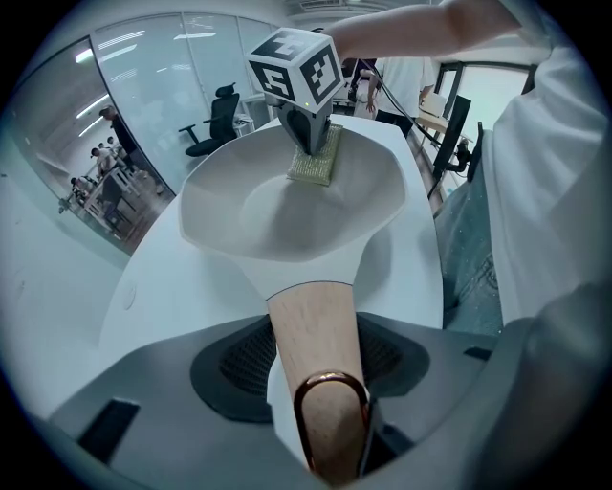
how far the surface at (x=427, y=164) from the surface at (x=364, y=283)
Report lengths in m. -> 2.63 m
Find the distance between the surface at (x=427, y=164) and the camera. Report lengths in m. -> 1.66 m
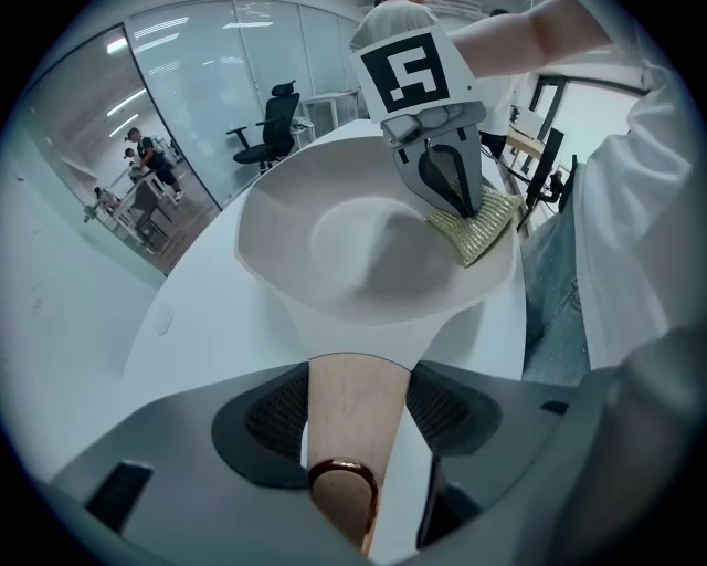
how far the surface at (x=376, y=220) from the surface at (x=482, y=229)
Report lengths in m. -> 0.15 m
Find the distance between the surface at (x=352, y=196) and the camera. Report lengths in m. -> 0.26 m
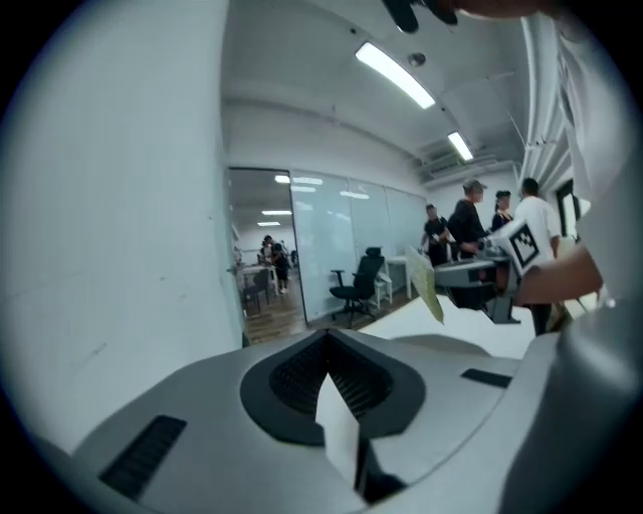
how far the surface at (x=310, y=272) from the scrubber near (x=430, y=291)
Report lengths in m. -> 2.17 m
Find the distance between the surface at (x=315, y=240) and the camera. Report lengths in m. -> 2.37 m
